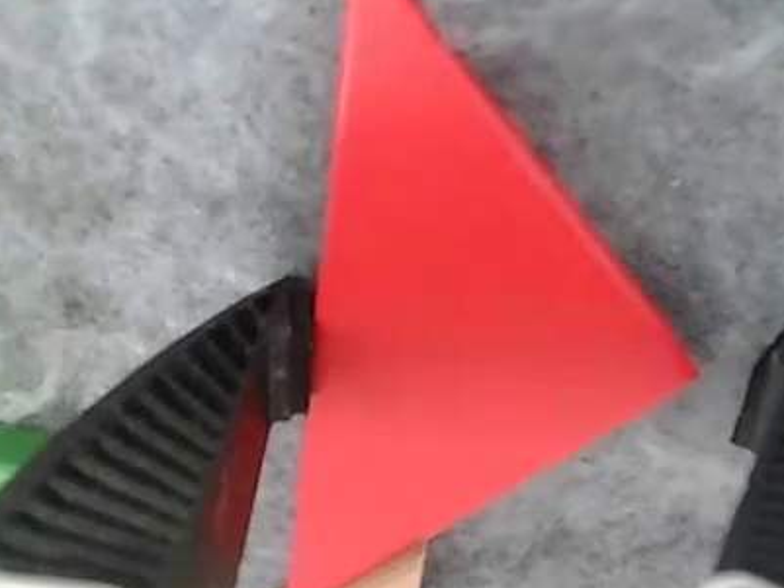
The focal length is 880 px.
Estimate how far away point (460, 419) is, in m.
0.11
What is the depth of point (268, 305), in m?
0.11
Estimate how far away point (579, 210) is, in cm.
11.1
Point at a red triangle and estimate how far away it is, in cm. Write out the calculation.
Pixel: (487, 340)
Endpoints: (318, 274), (653, 306)
Span in the image = √((653 - 318)² + (306 - 274)²) = 337 px
Physical span ≈ 4.1 cm
Depth = focal length × physical span / span in the image = 880 × 4.1 / 337 = 10.7 cm
